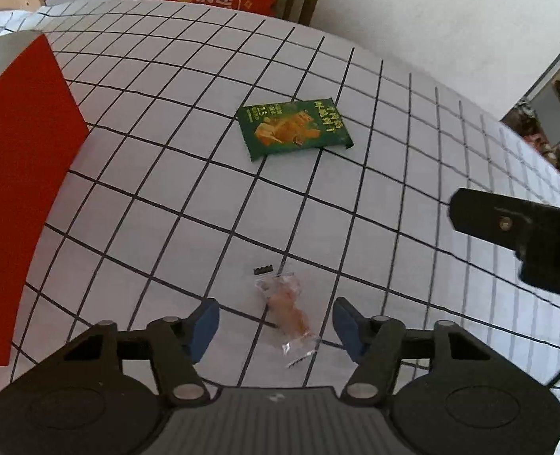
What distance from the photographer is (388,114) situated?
262mm

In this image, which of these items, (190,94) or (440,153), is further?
(440,153)

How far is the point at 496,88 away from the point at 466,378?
115.9 cm

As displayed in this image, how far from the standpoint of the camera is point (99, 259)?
0.555 ft

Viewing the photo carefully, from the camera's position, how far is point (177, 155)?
207 millimetres

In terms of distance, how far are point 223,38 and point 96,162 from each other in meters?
0.191

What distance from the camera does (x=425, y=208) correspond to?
0.226m

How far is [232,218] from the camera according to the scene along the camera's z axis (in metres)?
0.196

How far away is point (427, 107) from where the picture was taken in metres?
0.282

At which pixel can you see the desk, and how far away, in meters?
(398,160), 0.241 meters

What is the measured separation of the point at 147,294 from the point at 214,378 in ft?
0.216

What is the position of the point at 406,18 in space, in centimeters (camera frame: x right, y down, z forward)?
(39.6, -65.3, 69.3)

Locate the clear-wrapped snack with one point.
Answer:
(285, 306)

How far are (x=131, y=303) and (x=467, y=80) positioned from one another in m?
1.141

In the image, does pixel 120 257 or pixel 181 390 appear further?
pixel 120 257

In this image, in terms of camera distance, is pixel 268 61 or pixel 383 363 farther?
pixel 268 61

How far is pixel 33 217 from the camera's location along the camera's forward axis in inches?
6.10

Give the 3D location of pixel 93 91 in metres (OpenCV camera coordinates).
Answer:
(-0.178, -0.132, 0.222)

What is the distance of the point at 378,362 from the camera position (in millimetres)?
69
